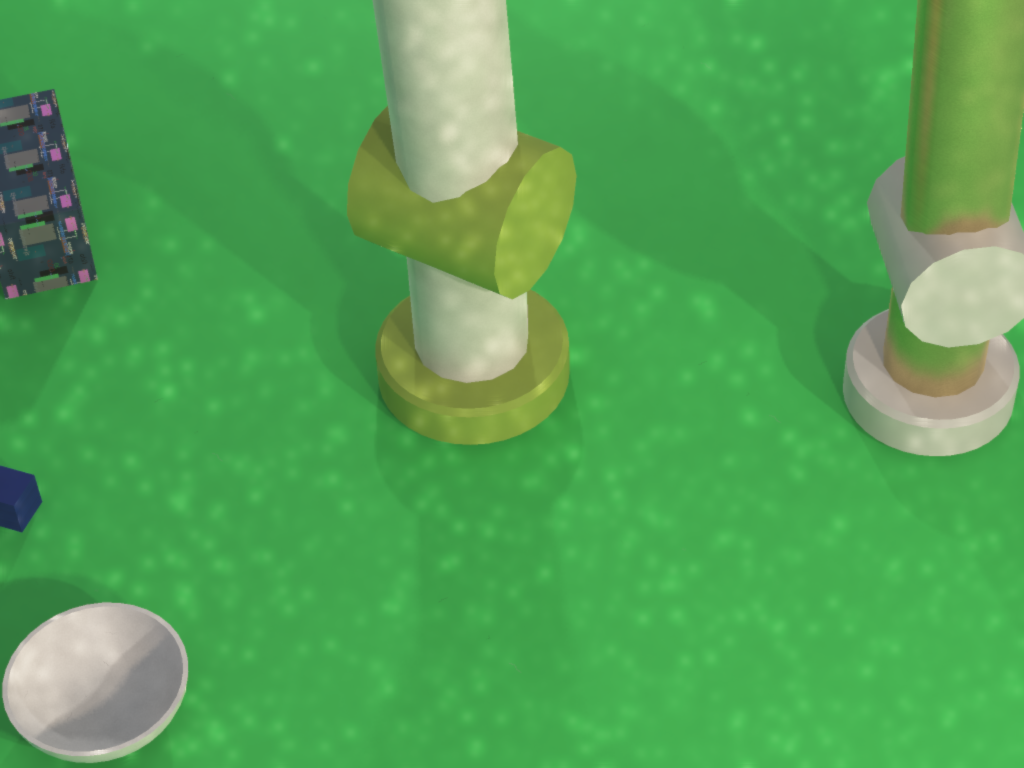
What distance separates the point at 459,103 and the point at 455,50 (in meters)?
0.040

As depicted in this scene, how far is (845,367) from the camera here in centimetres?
142.8

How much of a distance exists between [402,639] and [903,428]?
0.350 m

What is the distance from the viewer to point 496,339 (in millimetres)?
1393

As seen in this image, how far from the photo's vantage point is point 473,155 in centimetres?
127.0

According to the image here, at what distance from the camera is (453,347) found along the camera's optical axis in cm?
139.4

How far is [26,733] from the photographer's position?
124.2cm

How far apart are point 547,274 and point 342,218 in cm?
16.1

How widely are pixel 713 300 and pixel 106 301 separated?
1.401ft

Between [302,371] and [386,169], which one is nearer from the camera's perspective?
[386,169]

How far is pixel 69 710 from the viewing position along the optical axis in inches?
50.73

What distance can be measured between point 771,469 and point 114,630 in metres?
0.430

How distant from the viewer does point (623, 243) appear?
5.087ft

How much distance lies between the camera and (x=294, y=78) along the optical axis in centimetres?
168.7

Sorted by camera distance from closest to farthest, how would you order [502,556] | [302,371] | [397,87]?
[397,87], [502,556], [302,371]

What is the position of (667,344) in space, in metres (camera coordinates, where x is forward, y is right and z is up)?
(1.482, 0.106, 0.027)

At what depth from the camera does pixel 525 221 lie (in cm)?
131.0

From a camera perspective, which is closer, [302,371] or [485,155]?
[485,155]

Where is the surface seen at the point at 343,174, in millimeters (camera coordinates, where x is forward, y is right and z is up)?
(1610, -125, 156)

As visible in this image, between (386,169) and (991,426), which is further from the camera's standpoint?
(991,426)

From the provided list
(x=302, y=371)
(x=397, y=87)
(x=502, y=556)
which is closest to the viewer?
(x=397, y=87)

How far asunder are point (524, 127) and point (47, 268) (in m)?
0.374

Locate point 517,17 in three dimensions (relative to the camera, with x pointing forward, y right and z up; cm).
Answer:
(173.0, 0.4, 29.3)
